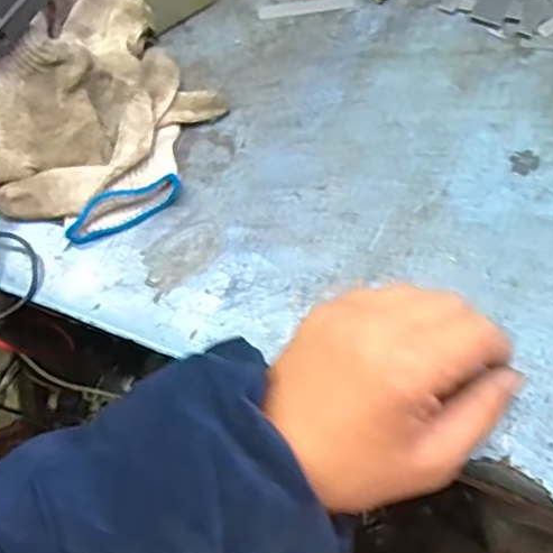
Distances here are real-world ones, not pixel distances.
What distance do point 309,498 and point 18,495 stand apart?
0.14 m

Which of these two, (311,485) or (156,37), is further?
(156,37)

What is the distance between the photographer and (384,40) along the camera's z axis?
46.3cm

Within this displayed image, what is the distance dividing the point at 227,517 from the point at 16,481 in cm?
10.7

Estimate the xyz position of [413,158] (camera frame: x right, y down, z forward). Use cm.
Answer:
(8.6, -7.4, 42.6)

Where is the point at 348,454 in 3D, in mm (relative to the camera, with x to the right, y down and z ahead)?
(32, 78, 305)

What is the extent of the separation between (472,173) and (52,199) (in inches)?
10.10

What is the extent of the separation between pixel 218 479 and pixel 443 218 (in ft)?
0.66

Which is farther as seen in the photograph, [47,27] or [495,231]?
[47,27]

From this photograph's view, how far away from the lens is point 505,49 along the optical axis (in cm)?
45.4

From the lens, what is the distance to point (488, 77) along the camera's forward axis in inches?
17.61

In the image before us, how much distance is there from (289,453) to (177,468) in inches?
2.00

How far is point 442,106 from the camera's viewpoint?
1.446 feet

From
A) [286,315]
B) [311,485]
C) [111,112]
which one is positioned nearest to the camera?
[311,485]

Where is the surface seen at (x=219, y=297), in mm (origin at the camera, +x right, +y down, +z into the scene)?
(-32, 12, 400)

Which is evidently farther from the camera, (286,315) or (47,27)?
(47,27)

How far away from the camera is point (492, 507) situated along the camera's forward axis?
3.484 ft

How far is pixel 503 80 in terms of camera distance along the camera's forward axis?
44.6cm

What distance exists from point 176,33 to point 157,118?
0.08 meters

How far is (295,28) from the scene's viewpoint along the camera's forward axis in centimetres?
47.6

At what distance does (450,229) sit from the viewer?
0.41 meters

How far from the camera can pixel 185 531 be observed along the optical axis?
0.31 meters

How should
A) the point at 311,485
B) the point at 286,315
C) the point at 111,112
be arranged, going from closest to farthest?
the point at 311,485 < the point at 286,315 < the point at 111,112
